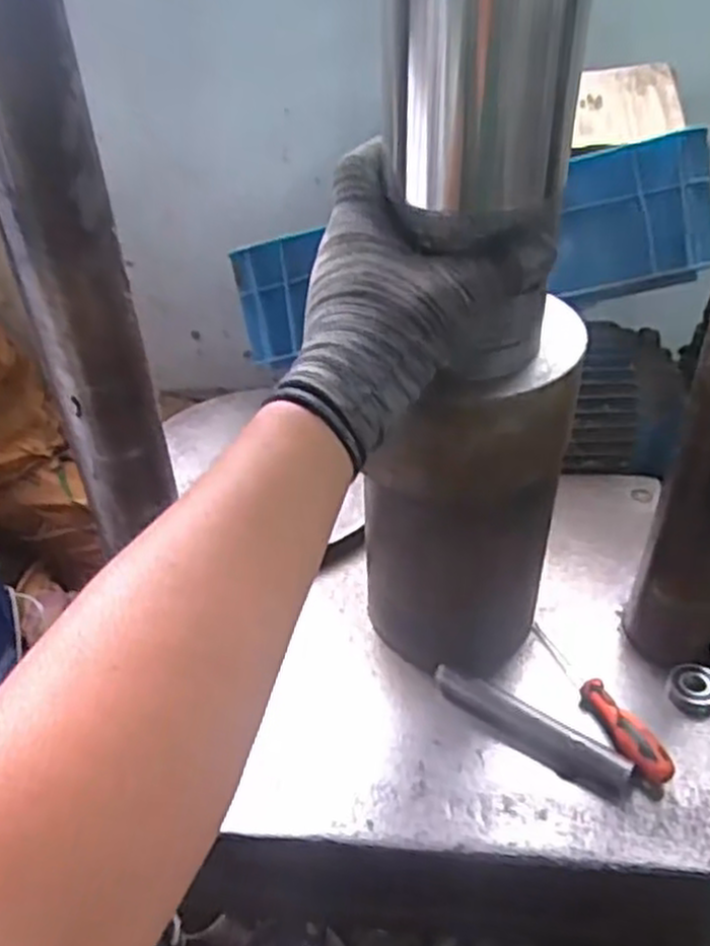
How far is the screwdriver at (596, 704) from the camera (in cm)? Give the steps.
Edge pixels: (534, 621), (664, 786)
Physical size across the view ≈ 14.8 cm
Size in pixels = √((664 − 534)² + (786 − 621)²) = 210 px
Focal length ≈ 800 px
Depth = focal length × physical size ÷ size in pixels = 800 × 14.8 ÷ 210 = 56.4 cm
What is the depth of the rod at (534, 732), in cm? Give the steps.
Edge pixels: (434, 680), (632, 787)
Physical size across the view ≈ 15.5 cm
Size in pixels = √((632 − 434)² + (787 − 680)²) = 225 px
Depth = focal length × physical size ÷ size in pixels = 800 × 15.5 ÷ 225 = 55.1 cm
